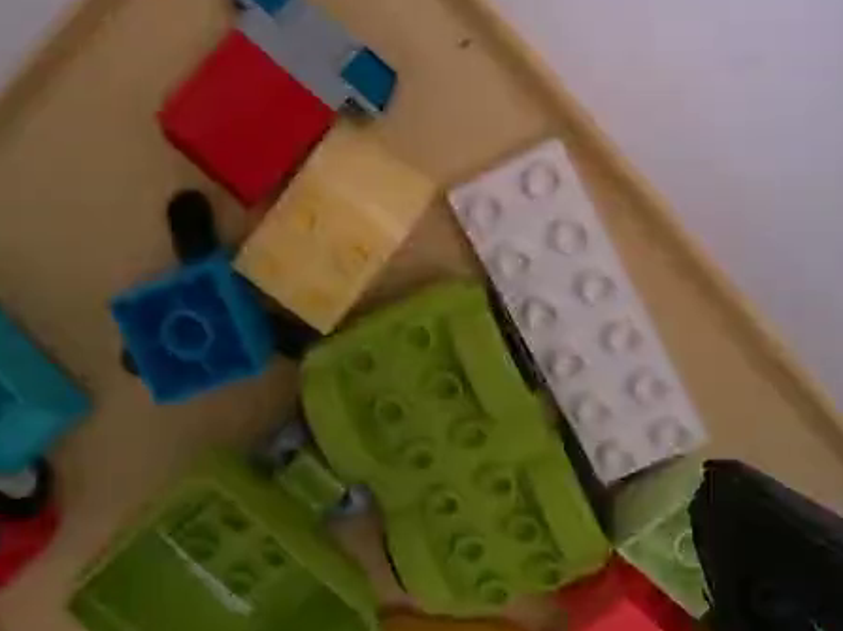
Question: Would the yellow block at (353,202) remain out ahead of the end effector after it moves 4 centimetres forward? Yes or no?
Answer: Yes.

